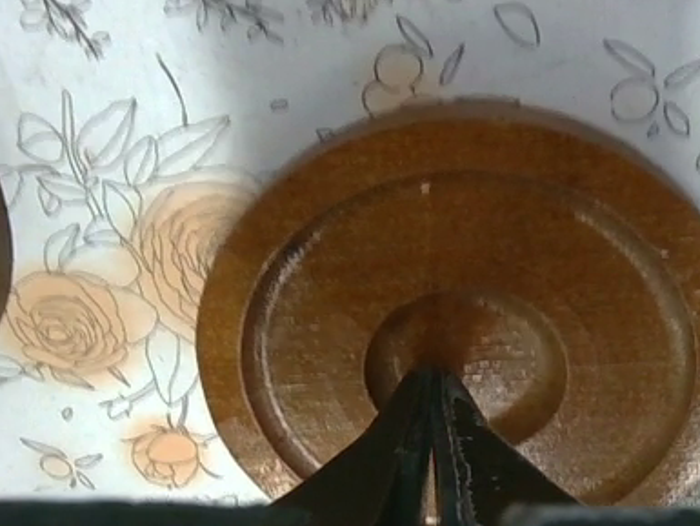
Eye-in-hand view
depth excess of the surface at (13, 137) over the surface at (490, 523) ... 3 inches
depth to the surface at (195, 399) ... 7 inches
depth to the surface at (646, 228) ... 5 inches
